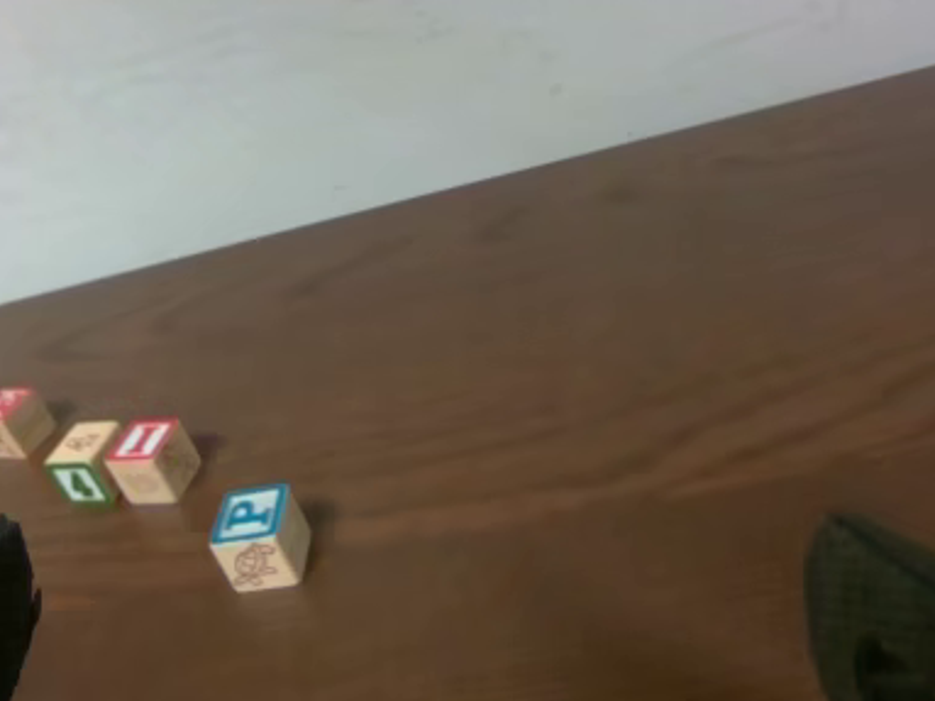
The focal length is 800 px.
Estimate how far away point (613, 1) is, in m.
0.57
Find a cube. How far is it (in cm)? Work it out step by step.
Location: (257, 531)
Edges: (210, 547), (309, 530)
Size in the image = √((309 − 210)² + (547 − 530)²) = 100 px
Real size ≈ 4.2 cm
Distance from the camera = focal length × real size ÷ size in the image = 800 × 4.2 ÷ 100 = 33.6 cm
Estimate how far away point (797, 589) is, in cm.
26.5
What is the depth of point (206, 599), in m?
0.34
